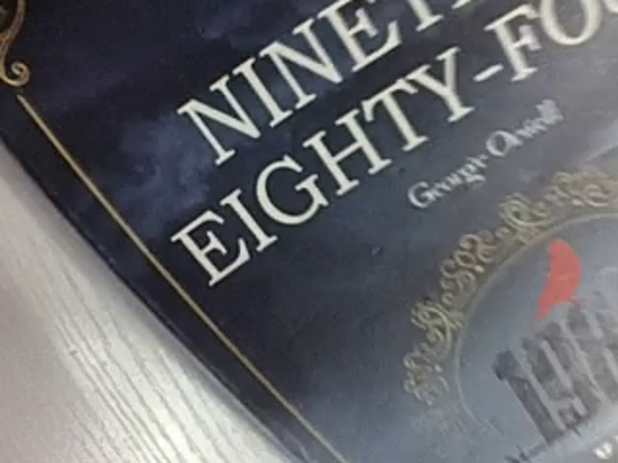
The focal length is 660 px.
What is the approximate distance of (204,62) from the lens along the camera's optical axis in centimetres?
11.8

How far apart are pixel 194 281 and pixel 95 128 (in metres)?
0.038

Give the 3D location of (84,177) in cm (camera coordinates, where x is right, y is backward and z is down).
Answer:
(-4.5, -12.6, -1.1)

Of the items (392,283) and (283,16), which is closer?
(283,16)

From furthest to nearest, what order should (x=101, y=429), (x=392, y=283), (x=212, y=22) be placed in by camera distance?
(x=101, y=429) → (x=392, y=283) → (x=212, y=22)

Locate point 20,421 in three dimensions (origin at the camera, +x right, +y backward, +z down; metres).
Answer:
(-0.076, -0.156, 0.049)

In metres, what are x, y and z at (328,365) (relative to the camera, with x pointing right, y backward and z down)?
(0.004, -0.147, 0.030)

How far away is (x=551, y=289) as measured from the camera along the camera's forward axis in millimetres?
145

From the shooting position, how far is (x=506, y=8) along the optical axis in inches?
4.55

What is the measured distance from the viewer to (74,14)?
0.112m

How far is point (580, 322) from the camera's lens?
14.9cm

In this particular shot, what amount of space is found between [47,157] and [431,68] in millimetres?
77

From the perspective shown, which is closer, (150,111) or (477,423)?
(150,111)

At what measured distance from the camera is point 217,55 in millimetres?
117

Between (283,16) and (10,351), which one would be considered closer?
(283,16)

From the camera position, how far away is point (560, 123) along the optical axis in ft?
0.417

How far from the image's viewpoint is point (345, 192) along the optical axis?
130 mm

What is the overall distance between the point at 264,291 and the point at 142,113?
4.5 centimetres

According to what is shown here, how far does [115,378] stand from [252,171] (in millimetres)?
78

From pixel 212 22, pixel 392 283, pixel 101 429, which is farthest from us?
pixel 101 429

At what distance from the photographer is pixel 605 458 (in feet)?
0.556

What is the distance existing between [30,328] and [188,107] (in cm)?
7.7

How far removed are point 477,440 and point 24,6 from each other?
0.145m
